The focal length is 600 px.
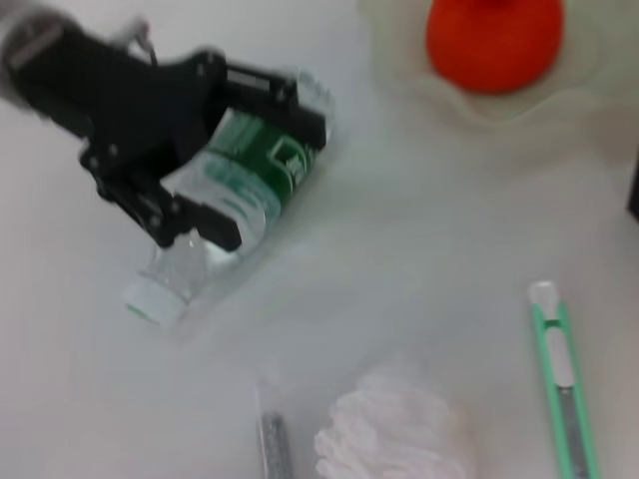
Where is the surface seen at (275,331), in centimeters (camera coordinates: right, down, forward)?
(-2.9, 5.1, 33.8)

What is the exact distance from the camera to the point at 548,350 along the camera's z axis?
285mm

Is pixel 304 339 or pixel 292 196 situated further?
pixel 292 196

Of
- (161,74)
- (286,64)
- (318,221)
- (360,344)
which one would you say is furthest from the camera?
(286,64)

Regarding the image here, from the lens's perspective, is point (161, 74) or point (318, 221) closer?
point (161, 74)

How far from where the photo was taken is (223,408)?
320 mm

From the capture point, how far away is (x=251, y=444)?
12.03 inches

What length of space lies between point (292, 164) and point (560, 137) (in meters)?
0.161

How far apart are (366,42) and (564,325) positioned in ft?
0.881

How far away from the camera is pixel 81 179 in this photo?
0.454 metres

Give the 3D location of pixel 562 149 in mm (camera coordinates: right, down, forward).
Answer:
(139, -54, 359)

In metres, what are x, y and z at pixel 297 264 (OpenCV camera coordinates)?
(-0.017, 0.014, 0.359)

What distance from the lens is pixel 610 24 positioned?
1.309 feet

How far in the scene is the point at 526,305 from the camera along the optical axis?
1.017ft

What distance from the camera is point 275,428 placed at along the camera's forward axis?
29.8 centimetres

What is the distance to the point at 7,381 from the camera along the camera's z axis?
1.199ft

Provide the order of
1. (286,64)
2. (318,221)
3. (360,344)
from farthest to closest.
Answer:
(286,64), (318,221), (360,344)

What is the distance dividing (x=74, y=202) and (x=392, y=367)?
27.1 centimetres

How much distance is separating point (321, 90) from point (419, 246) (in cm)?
11.6

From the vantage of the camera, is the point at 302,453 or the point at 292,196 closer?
the point at 302,453

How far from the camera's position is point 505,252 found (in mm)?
330

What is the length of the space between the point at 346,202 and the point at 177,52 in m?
0.239

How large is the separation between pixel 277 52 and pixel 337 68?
6.0 cm
